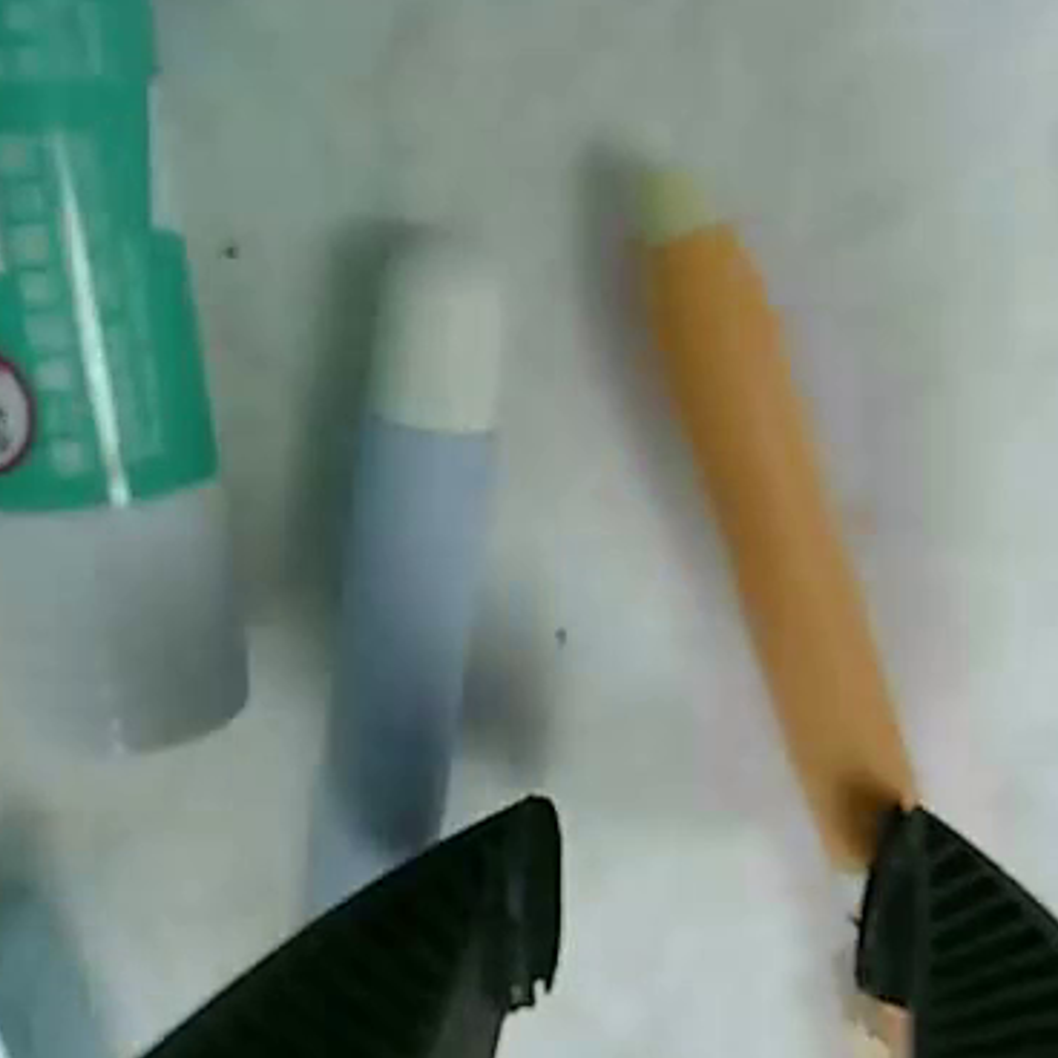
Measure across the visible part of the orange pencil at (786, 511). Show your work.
Real span ≈ 1.2 cm
Edge pixels: (719, 533), (828, 499)
Span in the image = √((828 - 719)² + (533 - 499)²) = 114 px
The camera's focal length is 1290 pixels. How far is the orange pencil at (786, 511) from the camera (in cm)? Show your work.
Depth = focal length · real span / span in the image = 1290 · 1.2 / 114 = 13.6 cm
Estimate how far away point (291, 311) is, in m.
0.129
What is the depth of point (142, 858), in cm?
14.9
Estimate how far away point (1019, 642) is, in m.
0.152
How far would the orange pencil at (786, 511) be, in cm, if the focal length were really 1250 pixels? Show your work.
Depth = focal length · real span / span in the image = 1250 · 1.2 / 114 = 13.2 cm
